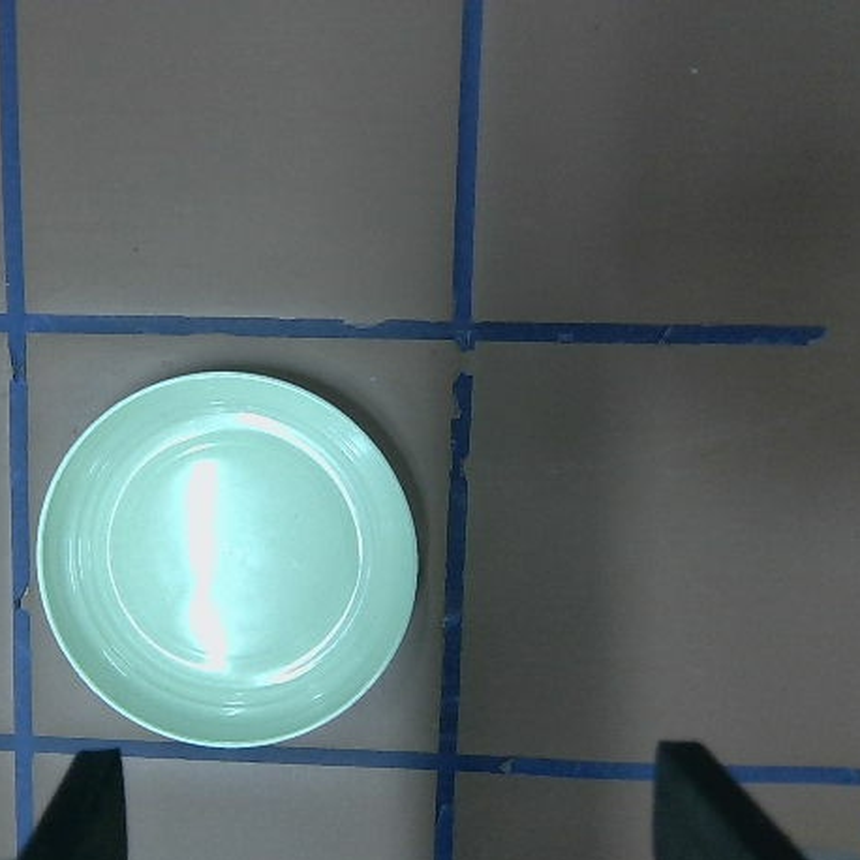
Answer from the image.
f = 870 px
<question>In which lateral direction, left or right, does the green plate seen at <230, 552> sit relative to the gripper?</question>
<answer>Left.</answer>
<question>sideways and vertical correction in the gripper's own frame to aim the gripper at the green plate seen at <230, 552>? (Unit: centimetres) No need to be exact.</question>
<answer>6 centimetres to the left; 3 centimetres down.</answer>
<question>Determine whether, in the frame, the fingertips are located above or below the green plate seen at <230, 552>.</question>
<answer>Below.</answer>
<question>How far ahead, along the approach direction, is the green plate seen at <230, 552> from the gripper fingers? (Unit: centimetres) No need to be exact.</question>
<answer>32 centimetres.</answer>
